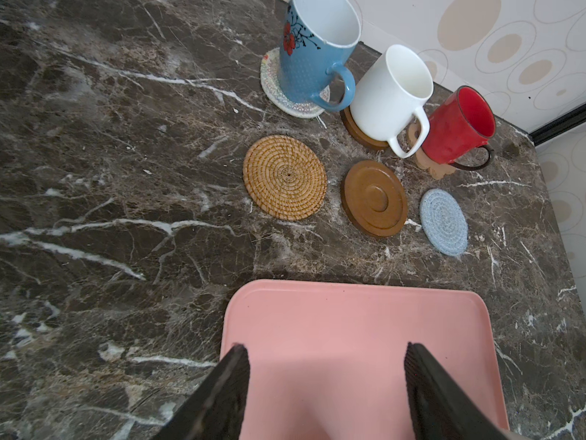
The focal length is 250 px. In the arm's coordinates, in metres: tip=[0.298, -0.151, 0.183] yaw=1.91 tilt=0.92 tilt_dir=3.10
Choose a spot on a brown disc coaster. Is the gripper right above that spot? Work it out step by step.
Brown disc coaster: at (374, 202)
Where the gripper would land: (246, 338)
Offset right in the picture ≈ 0.161 m
Offset up in the picture ≈ 0.163 m
Picture right, in the arm's axes = (cos(yaw), sin(yaw)) = (cos(1.91), sin(1.91)) = (-0.333, 0.943)
Picture up, in the arm's axes = (-sin(yaw), cos(yaw)) = (-0.943, -0.333)
Move = offset right × picture right + offset up × picture up = 0.161 × (-0.333, 0.943) + 0.163 × (-0.943, -0.333) = (-0.207, 0.098) m
New position = tip + move = (0.298, -0.151) + (-0.207, 0.098) = (0.091, -0.053) m
Distance to move = √((-0.207)² + 0.098²) = 0.229 m
Lined up (within 0.02 m)? 0.229 ≥ 0.02, so no
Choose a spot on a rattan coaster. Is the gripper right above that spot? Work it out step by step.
Rattan coaster: at (284, 170)
Where the gripper would land: (246, 338)
Offset right in the picture ≈ 0.027 m
Offset up in the picture ≈ 0.178 m
Picture right, in the arm's axes = (cos(yaw), sin(yaw)) = (cos(1.91), sin(1.91)) = (-0.333, 0.943)
Picture up, in the arm's axes = (-sin(yaw), cos(yaw)) = (-0.943, -0.333)
Move = offset right × picture right + offset up × picture up = 0.027 × (-0.333, 0.943) + 0.178 × (-0.943, -0.333) = (-0.177, -0.034) m
New position = tip + move = (0.298, -0.151) + (-0.177, -0.034) = (0.121, -0.185) m
Distance to move = √((-0.177)² + (-0.034)²) = 0.180 m
Lined up (within 0.02 m)? 0.180 ≥ 0.02, so no
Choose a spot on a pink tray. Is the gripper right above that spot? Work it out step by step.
Pink tray: at (326, 336)
Where the gripper would land: (246, 338)
Offset right in the picture ≈ 0.086 m
Offset up in the picture ≈ -0.001 m
Picture right, in the arm's axes = (cos(yaw), sin(yaw)) = (cos(1.91), sin(1.91)) = (-0.333, 0.943)
Picture up, in the arm's axes = (-sin(yaw), cos(yaw)) = (-0.943, -0.333)
Move = offset right × picture right + offset up × picture up = 0.086 × (-0.333, 0.943) + (-0.001) × (-0.943, -0.333) = (-0.028, 0.081) m
New position = tip + move = (0.298, -0.151) + (-0.028, 0.081) = (0.270, -0.070) m
Distance to move = √((-0.028)² + 0.081²) = 0.086 m
Lined up (within 0.02 m)? 0.086 ≥ 0.02, so no
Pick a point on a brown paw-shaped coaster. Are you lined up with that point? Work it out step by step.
Brown paw-shaped coaster: at (438, 170)
Where the gripper would land: (246, 338)
Offset right in the picture ≈ 0.304 m
Offset up in the picture ≈ 0.247 m
Picture right, in the arm's axes = (cos(yaw), sin(yaw)) = (cos(1.91), sin(1.91)) = (-0.333, 0.943)
Picture up, in the arm's axes = (-sin(yaw), cos(yaw)) = (-0.943, -0.333)
Move = offset right × picture right + offset up × picture up = 0.304 × (-0.333, 0.943) + 0.247 × (-0.943, -0.333) = (-0.334, 0.204) m
New position = tip + move = (0.298, -0.151) + (-0.334, 0.204) = (-0.036, 0.053) m
Distance to move = √((-0.334)² + 0.204²) = 0.391 m
Lined up (within 0.02 m)? 0.391 ≥ 0.02, so no
